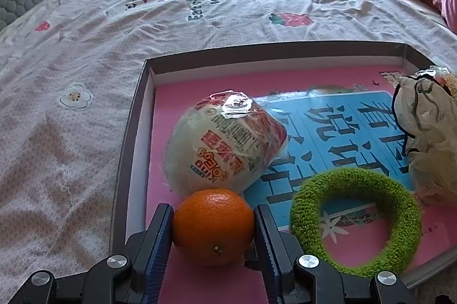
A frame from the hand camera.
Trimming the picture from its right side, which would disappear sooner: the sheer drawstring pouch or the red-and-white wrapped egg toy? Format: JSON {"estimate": "the sheer drawstring pouch"}
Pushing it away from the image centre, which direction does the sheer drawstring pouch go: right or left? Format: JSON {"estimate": "right"}
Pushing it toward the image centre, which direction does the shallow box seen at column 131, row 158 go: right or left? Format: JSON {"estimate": "right"}
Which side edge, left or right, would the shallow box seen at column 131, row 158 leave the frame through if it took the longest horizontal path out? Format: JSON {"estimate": "right"}
